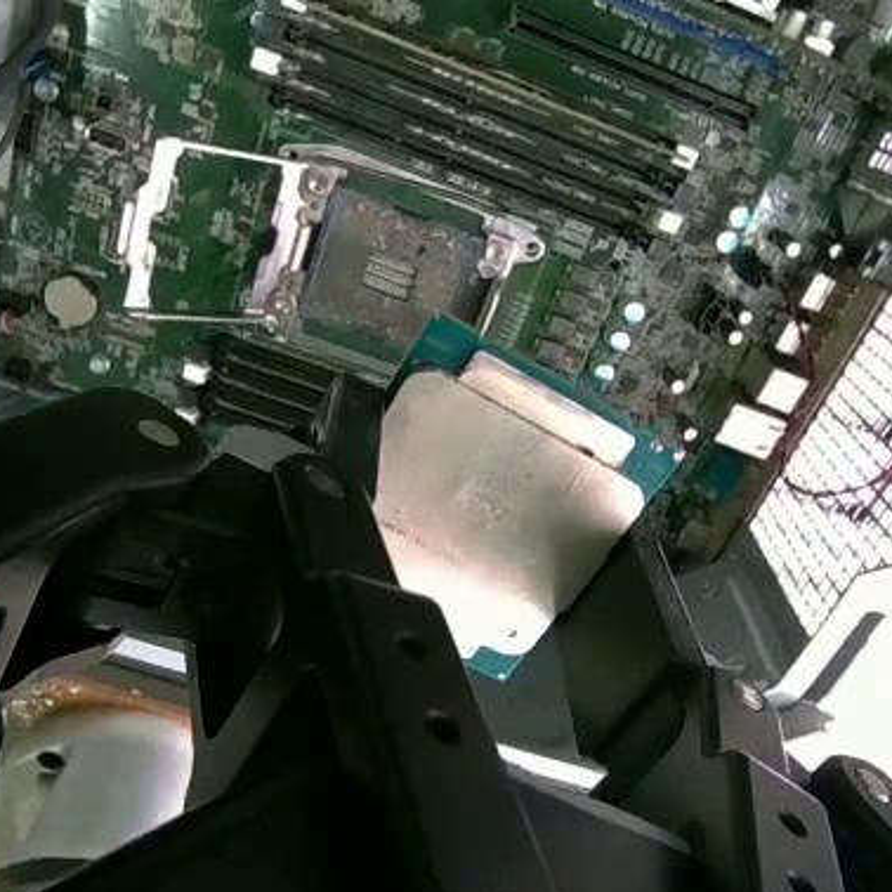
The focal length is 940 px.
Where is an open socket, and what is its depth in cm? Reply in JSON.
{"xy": [376, 248], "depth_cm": 35.1}
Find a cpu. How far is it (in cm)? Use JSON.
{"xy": [506, 506], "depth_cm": 14.9}
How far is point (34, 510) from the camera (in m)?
0.088
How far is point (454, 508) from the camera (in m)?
0.150
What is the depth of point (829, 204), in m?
0.340
